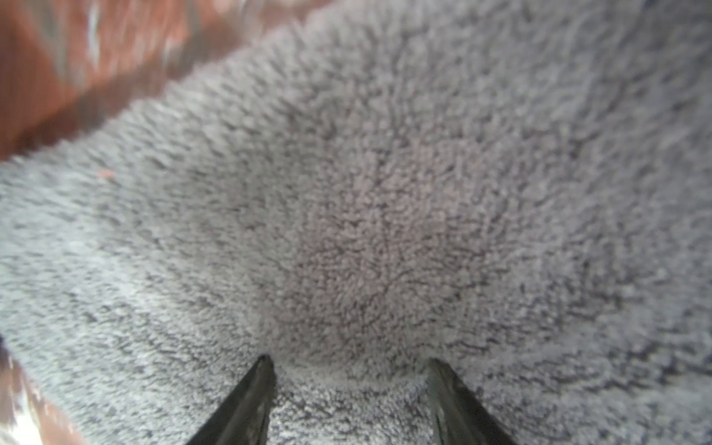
Prompt: What's the hand-relative offset to the grey terry towel near <428, 178>? Use centimetres. Leave out the unit. Count right and up and forward as positive.
Response: (2.5, 6.6, 0.8)

